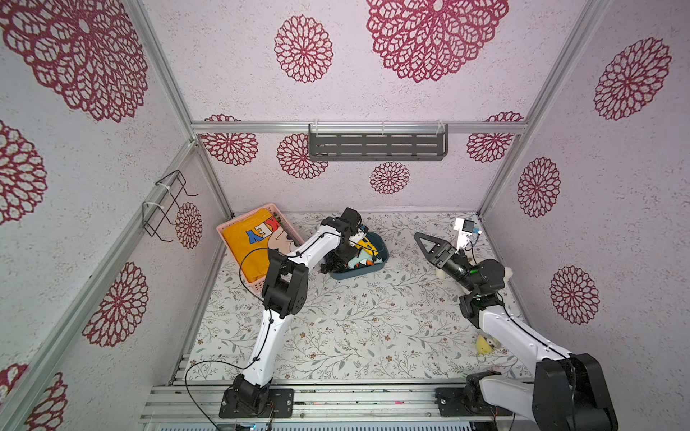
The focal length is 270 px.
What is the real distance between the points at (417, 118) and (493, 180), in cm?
46.7
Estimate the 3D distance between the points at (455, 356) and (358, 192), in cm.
74.4
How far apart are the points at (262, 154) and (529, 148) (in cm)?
100.2
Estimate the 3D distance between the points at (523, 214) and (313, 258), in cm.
84.9
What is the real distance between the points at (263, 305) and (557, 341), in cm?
91.7
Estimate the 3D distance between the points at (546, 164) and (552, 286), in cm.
40.7
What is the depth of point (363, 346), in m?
0.858
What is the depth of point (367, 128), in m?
0.947
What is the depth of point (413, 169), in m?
1.119
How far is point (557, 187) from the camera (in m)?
0.853
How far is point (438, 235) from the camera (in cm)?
116.2
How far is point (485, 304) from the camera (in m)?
0.621
